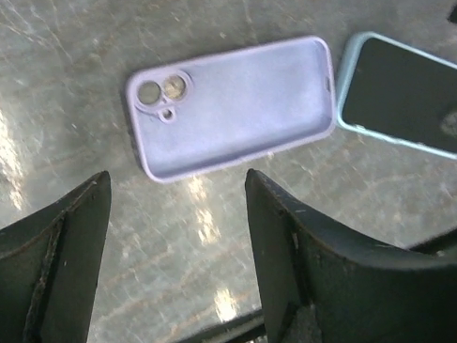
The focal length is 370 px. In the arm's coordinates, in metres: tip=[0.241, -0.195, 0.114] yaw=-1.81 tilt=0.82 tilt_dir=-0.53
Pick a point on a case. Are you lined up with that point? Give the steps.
Case: pixel (233, 106)
Spot straight below the gripper: (134, 146)
Offset right in the picture ≈ 0.072 m
Offset up in the picture ≈ 0.026 m
Picture right, in the arm's axes = (cos(yaw), sin(yaw)) = (cos(-1.81), sin(-1.81)) = (-0.237, -0.972)
Picture up, in the arm's axes = (-sin(yaw), cos(yaw)) = (0.972, -0.237)
Move = offset right · picture right + offset up · picture up = 0.072 · (-0.237, -0.972) + 0.026 · (0.972, -0.237) = (0.008, -0.076) m
Target = tip + move = (0.241, -0.195) + (0.008, -0.076) = (0.249, -0.271) m
Length of the move = √(0.008² + (-0.076)²) = 0.076 m
Lined up (within 0.02 m)? 0.076 ≥ 0.02, so no
